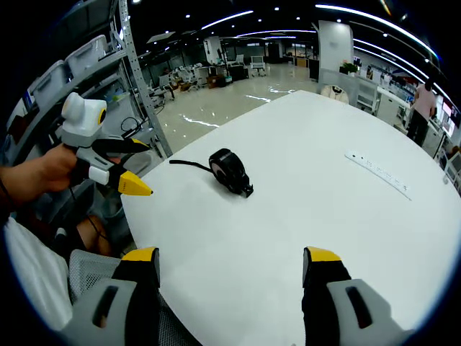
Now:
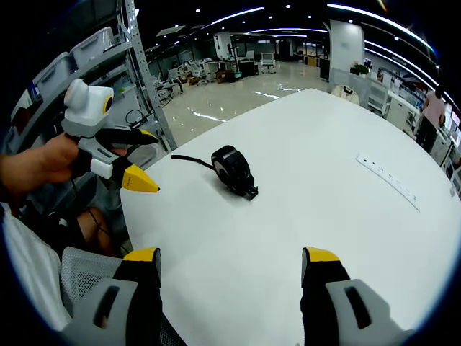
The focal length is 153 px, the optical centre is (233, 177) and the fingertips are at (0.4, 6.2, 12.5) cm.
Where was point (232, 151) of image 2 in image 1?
[228, 153]
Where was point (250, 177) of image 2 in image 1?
[245, 176]
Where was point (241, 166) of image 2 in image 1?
[237, 165]
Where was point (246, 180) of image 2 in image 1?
[242, 179]
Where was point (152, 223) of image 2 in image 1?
[151, 225]
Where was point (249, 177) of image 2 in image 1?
[244, 176]
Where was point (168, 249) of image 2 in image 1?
[167, 250]
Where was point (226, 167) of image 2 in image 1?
[223, 168]
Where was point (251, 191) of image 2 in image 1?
[247, 189]
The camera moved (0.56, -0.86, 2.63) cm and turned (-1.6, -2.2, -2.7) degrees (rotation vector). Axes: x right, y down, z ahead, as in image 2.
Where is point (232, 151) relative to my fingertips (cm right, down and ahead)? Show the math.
In image 1: (228, 153)
Lens distortion: small
Without the rotation = (228, 153) rotated by (1.6, 2.2, 2.7) degrees = (235, 149)
Parallax in x = 235 − 232 = 3 px, too small to triangulate
Estimated depth ≈ 28.1 cm
Right of the camera ≈ -0.3 cm
Down from the camera ≈ -4.9 cm
From the fingertips = (right, down, depth) − fingertips = (-0.3, -4.9, 28.1) − (0.4, 6.2, 12.5) = (-0.7, -11.1, 15.6) cm
Between the fingers? no
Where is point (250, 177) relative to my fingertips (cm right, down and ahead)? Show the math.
In image 1: (245, 176)
Lens distortion: small
Without the rotation = (245, 176) rotated by (1.6, 2.2, 2.7) degrees = (251, 172)
Parallax in y = 172 − 177 = -5 px, too small to triangulate
Estimated depth ≈ 29.5 cm
Right of the camera = (x − centre x) × depth ÷ focal length = (250 − 233) × 29.5 ÷ 153 = 3.3 cm
Down from the camera = (y − centre y) × depth ÷ focal length = (177 − 177) × 29.5 ÷ 153 = 0.0 cm
From the fingertips = (right, down, depth) − fingertips = (3.3, 0.0, 29.5) − (0.4, 6.2, 12.5) = (2.9, -6.2, 17.0) cm
Between the fingers? no
